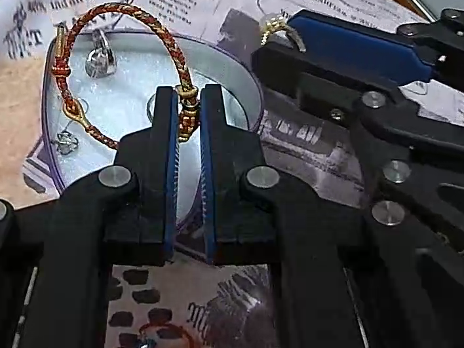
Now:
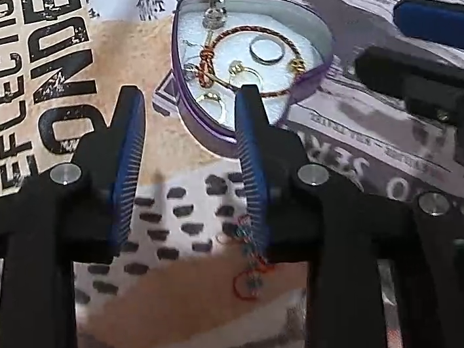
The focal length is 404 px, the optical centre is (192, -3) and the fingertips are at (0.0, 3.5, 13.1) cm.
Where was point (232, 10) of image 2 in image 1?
[124, 50]
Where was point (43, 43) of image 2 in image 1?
out of view
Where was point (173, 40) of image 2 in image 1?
[43, 92]
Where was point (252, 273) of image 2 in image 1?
out of view
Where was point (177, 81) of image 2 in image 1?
[48, 149]
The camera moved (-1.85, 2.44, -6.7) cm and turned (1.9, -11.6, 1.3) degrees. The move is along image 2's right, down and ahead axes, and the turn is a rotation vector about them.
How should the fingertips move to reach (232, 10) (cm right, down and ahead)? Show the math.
In image 1: (124, 50)
Lens distortion: small
With the camera's turn undone = (124, 50) rotated by (-1.9, 11.6, -1.3) degrees = (208, 64)
Disparity in y = 64 - 10 = 54 px
Pixels from centre = 64 - (-3) = 67 px
Depth = (focal length * move down - pixels from centre * move ahead) / disparity = (404 * 2.44 - 67 * (-6.7)) / 54 = (985.76 - (-448.9)) / 54 = 1434.66 / 54 = 26.6 cm
Right of the camera = (x - centre x) * depth / focal length = (232 - 192) * 26.6 / 404 = 2.6 cm
Down from the camera = (y - centre y) * depth / focal length = (10 - (-3)) * 26.6 / 404 = 0.9 cm
From the fingertips = (right, down, depth) - fingertips = (2.6, 0.9, 26.6) - (0.0, 3.5, 13.1) = (2.6, -2.6, 13.5) cm
Between the fingers? no
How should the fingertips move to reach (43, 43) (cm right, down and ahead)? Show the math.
In image 1: out of view, so can't triangulate
Depth by eye ~ 24.3 cm
Right of the camera ~ -9.4 cm
Down from the camera ~ 2.9 cm
From the fingertips = (right, down, depth) - fingertips = (-9.4, 2.9, 24.3) - (0.0, 3.5, 13.1) = (-9.4, -0.6, 11.2) cm
Between the fingers? no
